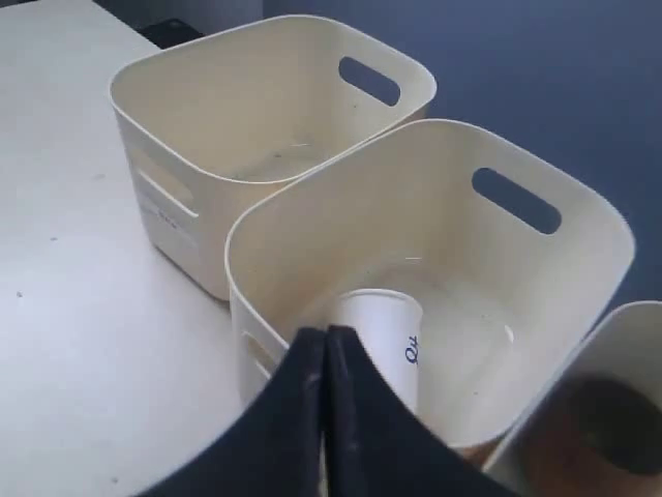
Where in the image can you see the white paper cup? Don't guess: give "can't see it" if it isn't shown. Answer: x=385, y=329
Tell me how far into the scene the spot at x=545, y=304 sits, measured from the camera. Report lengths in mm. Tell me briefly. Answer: Maybe 398 mm.
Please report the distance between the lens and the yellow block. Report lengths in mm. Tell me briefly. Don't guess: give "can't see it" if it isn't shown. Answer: can't see it
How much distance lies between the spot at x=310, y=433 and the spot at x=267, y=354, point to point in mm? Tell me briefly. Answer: I'd say 193 mm.
